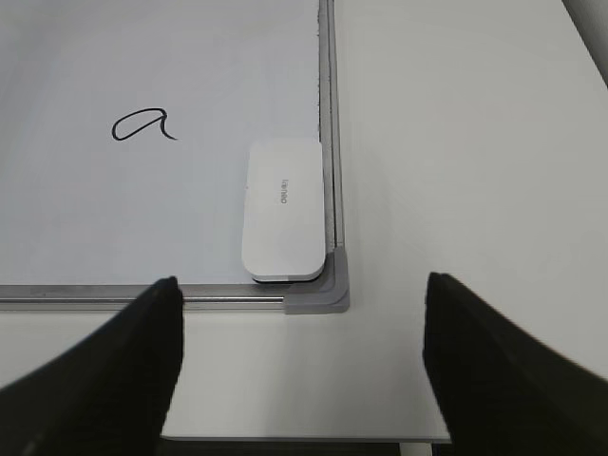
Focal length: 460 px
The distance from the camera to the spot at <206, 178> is 41 centimetres.
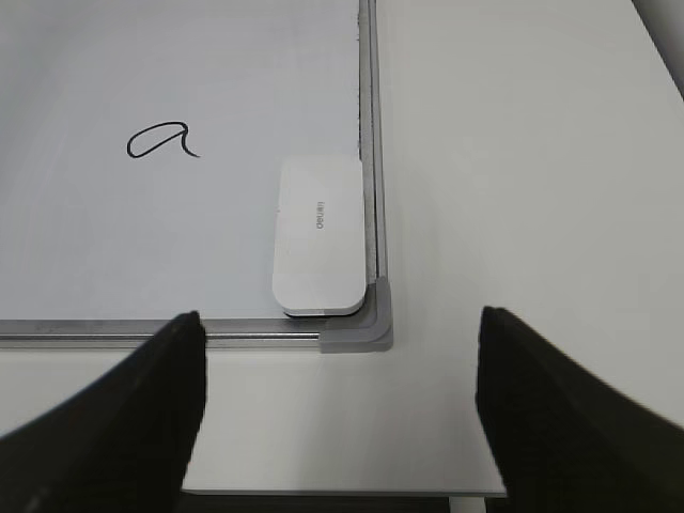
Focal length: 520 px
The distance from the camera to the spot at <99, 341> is 34 centimetres.
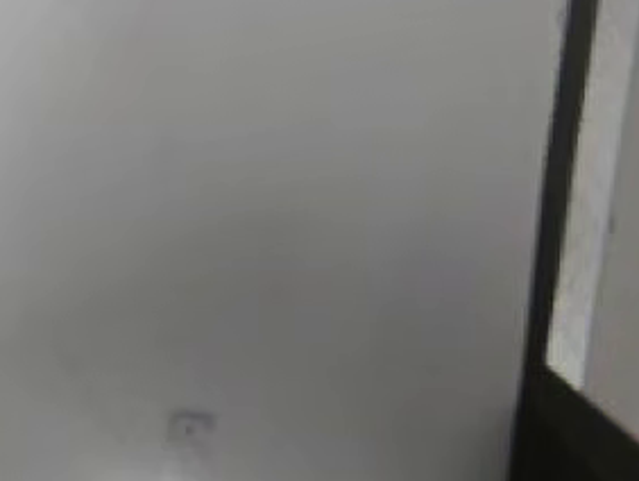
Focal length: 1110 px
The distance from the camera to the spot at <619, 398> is 16 centimetres.
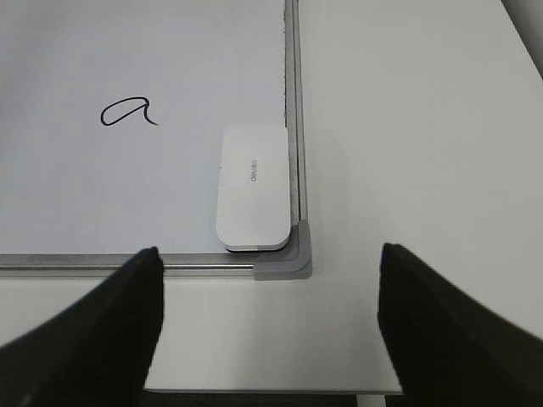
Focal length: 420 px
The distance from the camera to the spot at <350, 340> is 31 centimetres.
